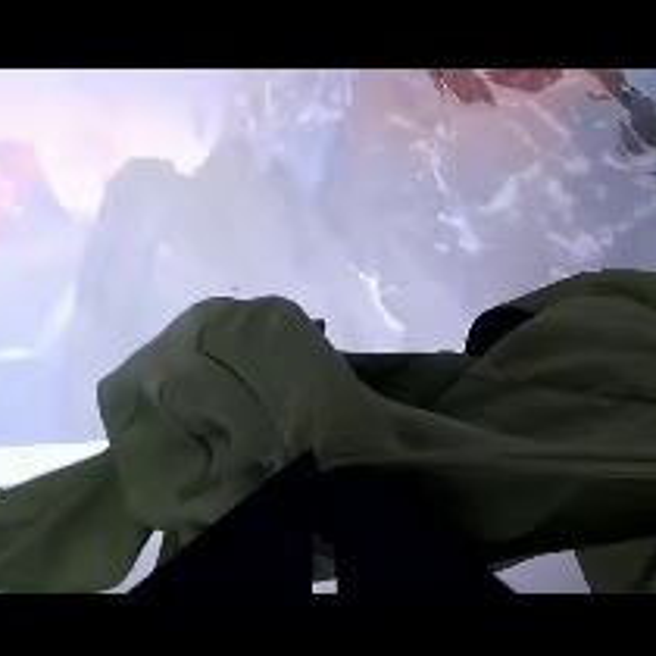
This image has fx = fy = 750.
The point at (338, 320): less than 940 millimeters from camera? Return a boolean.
true

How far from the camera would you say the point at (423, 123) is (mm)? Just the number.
521

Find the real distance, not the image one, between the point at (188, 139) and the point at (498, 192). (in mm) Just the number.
214

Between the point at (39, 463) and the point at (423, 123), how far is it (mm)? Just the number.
341

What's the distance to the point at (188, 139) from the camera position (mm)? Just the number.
494

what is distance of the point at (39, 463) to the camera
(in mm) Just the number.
471

